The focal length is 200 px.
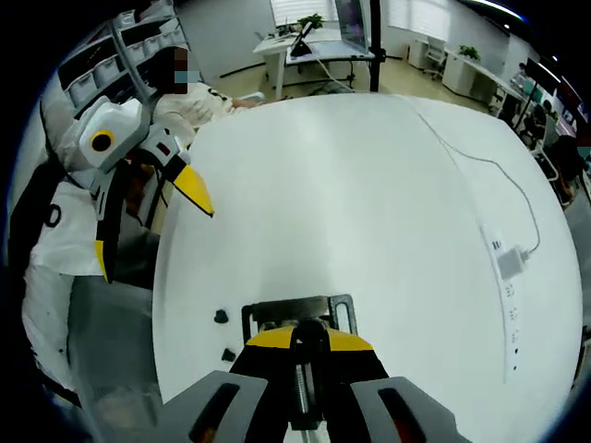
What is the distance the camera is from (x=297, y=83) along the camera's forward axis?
207.2cm

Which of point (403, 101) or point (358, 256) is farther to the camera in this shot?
point (403, 101)

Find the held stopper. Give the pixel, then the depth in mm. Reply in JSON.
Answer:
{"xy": [309, 329], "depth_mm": 118}

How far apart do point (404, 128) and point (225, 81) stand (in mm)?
3957

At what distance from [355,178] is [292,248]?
0.498 ft

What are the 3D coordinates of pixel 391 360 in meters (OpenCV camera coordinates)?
(0.104, 0.149, 0.184)

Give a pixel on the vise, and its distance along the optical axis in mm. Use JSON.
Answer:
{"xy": [261, 312], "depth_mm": 185}

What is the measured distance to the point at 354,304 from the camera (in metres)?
0.220

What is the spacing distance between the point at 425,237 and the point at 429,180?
0.385 ft

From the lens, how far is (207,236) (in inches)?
11.12

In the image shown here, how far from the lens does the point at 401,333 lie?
0.196 m

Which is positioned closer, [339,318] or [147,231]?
[339,318]

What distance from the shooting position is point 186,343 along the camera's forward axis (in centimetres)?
21.3

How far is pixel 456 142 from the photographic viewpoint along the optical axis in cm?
32.4

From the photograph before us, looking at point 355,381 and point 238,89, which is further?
point 238,89

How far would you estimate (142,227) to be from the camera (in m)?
0.326

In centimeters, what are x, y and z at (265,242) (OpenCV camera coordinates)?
(-5.5, 0.9, 26.8)

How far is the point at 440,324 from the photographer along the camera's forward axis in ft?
0.626

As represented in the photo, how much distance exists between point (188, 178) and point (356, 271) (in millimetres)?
210
